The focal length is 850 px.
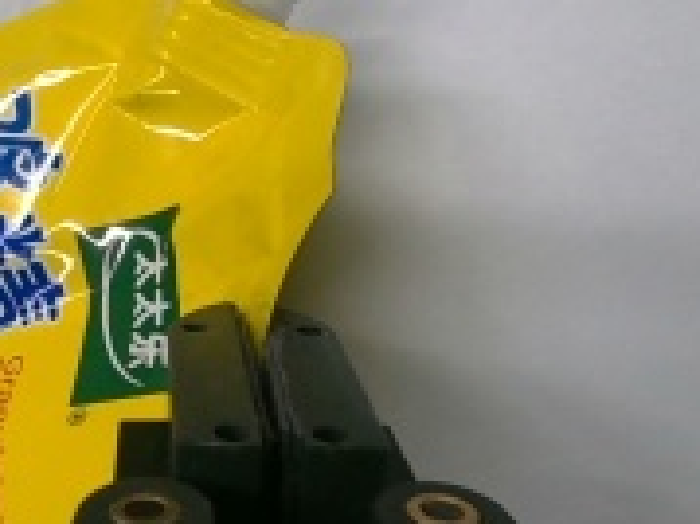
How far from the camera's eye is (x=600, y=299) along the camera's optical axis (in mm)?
126

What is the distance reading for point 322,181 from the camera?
0.361 ft

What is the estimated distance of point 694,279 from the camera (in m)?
0.123

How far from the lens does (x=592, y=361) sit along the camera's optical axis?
0.122 m

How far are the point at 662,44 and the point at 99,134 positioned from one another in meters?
0.086

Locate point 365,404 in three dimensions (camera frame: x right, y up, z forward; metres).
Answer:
(0.001, -0.014, 0.086)

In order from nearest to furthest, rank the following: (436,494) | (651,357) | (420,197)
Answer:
1. (436,494)
2. (651,357)
3. (420,197)

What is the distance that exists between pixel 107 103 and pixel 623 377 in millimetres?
85

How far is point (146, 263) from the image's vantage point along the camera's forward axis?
12.3 centimetres

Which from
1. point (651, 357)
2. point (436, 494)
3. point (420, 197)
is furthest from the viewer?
point (420, 197)

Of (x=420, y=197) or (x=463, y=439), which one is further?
(x=420, y=197)

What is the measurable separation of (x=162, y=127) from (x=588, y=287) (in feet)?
0.216

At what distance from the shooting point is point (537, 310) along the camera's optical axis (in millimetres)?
128

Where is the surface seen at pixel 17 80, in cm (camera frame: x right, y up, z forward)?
(-5.8, 3.2, 14.4)

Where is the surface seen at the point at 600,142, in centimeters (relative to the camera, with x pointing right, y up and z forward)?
(3.6, 1.7, 13.8)

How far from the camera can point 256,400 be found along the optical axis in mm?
87

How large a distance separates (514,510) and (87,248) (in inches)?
2.81

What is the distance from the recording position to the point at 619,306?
0.409 ft

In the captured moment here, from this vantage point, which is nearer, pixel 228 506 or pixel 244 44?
pixel 228 506

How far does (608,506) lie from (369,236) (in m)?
0.055

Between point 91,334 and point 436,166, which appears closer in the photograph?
point 91,334

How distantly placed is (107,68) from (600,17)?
0.078m

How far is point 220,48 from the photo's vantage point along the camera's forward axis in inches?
5.08
